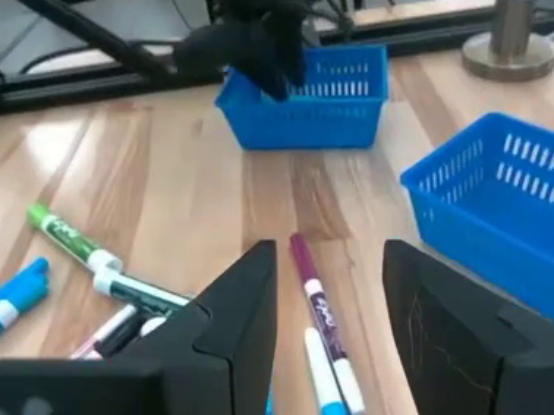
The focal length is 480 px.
On the wrist camera, does the arm need to shift up or down to be pointed dead at the purple marker located at (314, 302)? Reply in plain English.
Head down to aim at the purple marker located at (314, 302).

How much farther forward along the approach axis is the purple marker located at (314, 302) than the fingertips in inches? Reply in plain English.
The purple marker located at (314, 302) is 6.2 inches ahead.

